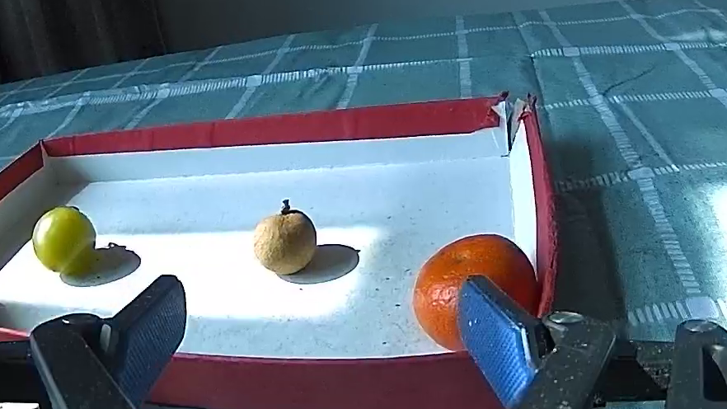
Sweeping your eyes across from the left edge, would the green tomato at <64, 239> be seen after or before the midpoint?
Answer:
Before.
Which way, left or right in the camera's view, would the longan move if kicked on the side turned away from the green tomato at <64, 239>?
Answer:
Left.
